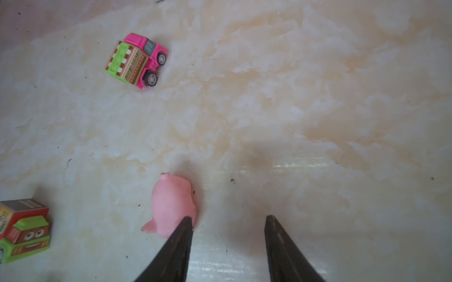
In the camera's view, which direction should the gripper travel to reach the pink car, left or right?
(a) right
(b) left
(b) left
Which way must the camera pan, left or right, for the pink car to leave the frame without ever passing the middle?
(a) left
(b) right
(b) right
